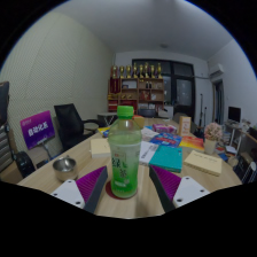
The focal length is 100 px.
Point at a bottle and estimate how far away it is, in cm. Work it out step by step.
Position in the image: (125, 151)
Edge pixels: (110, 151), (139, 151)
Apparent span = 139 - 110 = 29 px
Physical span ≈ 4.8 cm
Distance = focal length · physical span / apparent span = 100 · 4.8 / 29 = 16.6 cm
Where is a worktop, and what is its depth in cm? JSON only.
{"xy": [89, 165], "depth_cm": 32.6}
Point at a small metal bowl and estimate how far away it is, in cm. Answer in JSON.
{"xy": [64, 168], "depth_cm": 24.7}
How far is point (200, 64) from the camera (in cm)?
242.1
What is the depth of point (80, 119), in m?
1.503
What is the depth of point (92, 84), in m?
2.242
